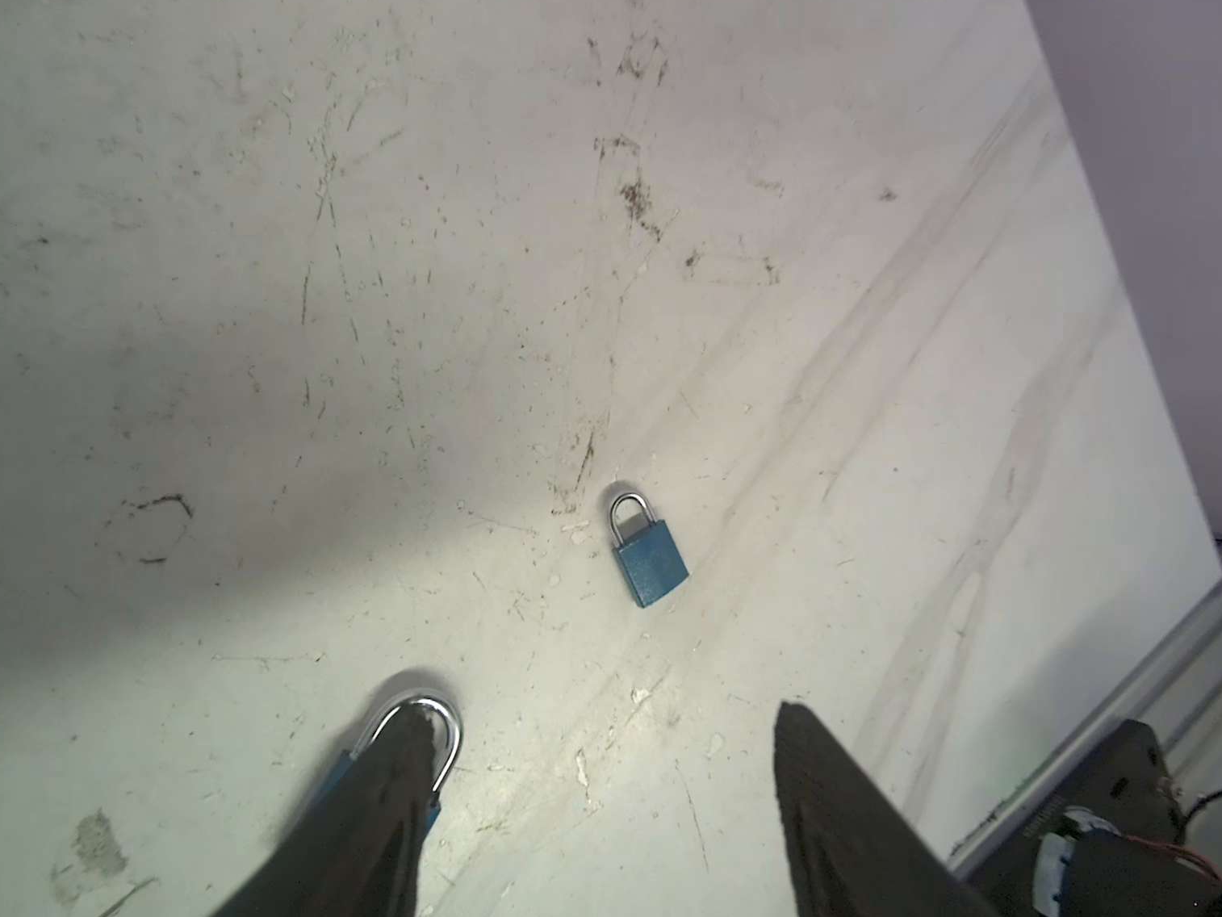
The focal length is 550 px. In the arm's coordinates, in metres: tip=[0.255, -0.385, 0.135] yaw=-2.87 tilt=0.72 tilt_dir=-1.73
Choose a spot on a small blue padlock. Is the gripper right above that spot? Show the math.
Small blue padlock: at (648, 554)
Going straight down, the gripper lands at: (496, 631)
Offset right in the image ≈ 0.058 m
Offset up in the image ≈ 0.025 m
Image right, in the arm's axes = (cos(yaw), sin(yaw)) = (cos(-2.87), sin(-2.87)) = (-0.963, -0.268)
Image up, in the arm's axes = (-sin(yaw), cos(yaw)) = (0.268, -0.963)
Move = offset right × image right + offset up × image up = 0.058 × (-0.963, -0.268) + 0.025 × (0.268, -0.963) = (-0.049, -0.040) m
Target = tip + move = (0.255, -0.385) + (-0.049, -0.040) = (0.206, -0.425) m
Length of the move = √((-0.049)² + (-0.040)²) = 0.063 m
Lined up (within 0.02 m)? 0.063 ≥ 0.02, so no
